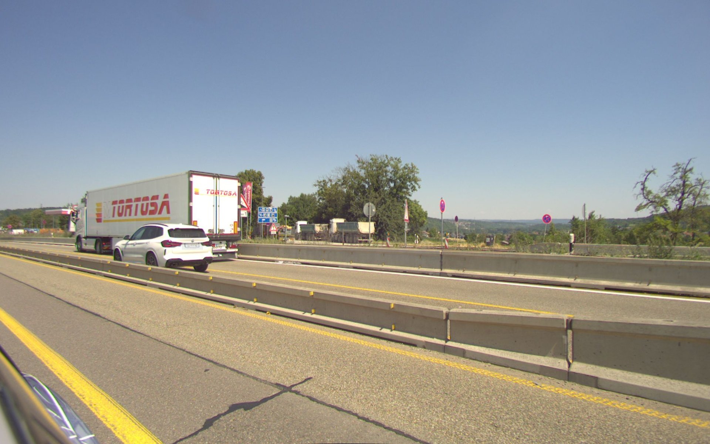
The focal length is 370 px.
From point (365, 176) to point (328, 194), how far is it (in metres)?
8.44

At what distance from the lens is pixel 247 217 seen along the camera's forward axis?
57.7 ft

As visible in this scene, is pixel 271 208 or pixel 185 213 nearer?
pixel 185 213

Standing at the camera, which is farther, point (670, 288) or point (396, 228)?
point (396, 228)

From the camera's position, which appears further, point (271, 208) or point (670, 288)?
point (271, 208)

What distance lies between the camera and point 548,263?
393 inches

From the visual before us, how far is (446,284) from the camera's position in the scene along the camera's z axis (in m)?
10.9

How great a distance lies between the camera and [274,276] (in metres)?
12.9

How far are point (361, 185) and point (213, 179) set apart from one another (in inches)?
1752

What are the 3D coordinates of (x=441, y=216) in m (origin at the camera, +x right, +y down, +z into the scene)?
(4.21, -0.21, 16.82)

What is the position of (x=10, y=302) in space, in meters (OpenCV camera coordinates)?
(-7.10, 1.67, 7.72)

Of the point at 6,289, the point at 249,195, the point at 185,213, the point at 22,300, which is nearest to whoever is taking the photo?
the point at 22,300

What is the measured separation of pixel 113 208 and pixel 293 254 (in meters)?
12.6

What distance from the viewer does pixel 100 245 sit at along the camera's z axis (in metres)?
22.9

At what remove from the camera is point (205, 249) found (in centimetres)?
1117

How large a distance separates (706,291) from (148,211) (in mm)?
20918

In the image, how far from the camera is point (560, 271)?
985 cm

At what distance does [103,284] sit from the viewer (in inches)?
409

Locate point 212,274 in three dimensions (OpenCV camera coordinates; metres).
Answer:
(-4.97, 1.89, 13.38)

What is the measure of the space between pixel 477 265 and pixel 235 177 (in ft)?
37.1

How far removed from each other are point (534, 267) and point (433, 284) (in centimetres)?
278

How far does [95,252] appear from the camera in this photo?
23513 millimetres

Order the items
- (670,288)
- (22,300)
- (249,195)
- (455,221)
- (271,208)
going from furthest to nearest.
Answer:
(271,208) → (455,221) → (249,195) → (670,288) → (22,300)
